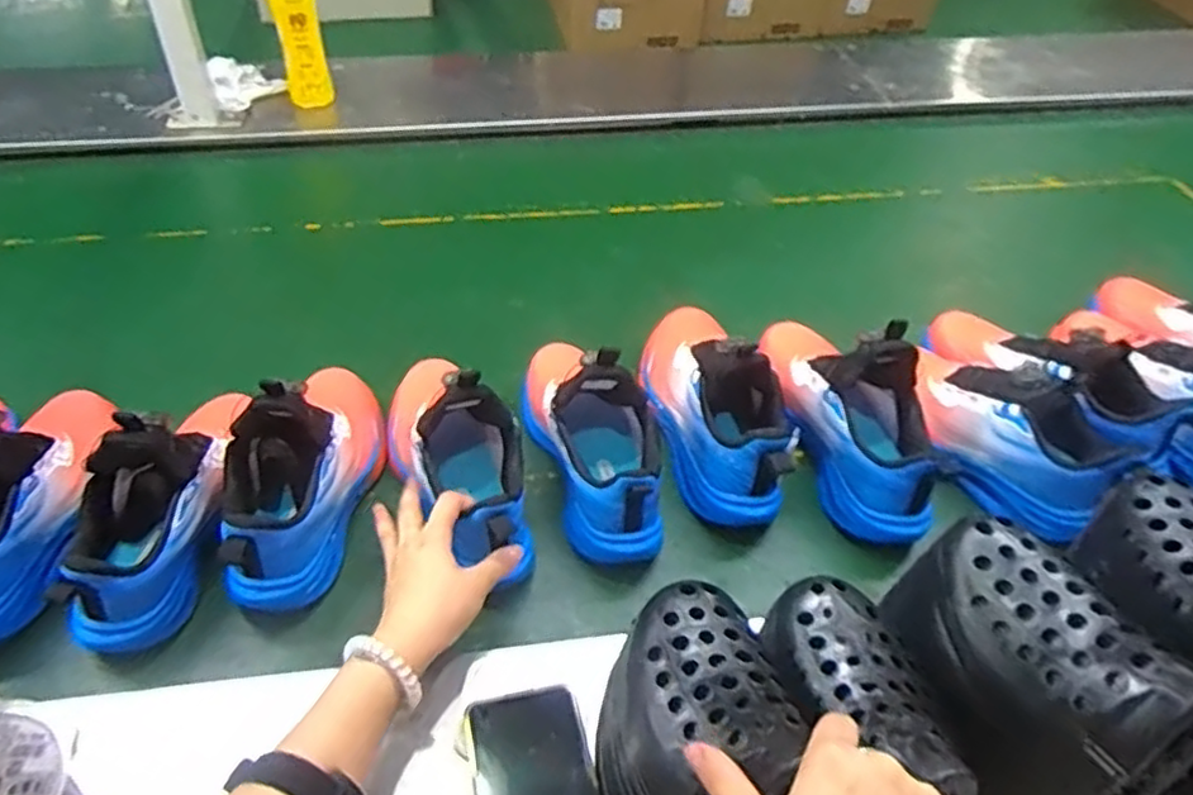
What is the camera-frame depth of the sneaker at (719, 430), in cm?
71.6
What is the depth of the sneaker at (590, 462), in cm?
65.8
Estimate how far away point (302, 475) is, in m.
0.59
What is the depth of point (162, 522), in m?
0.57
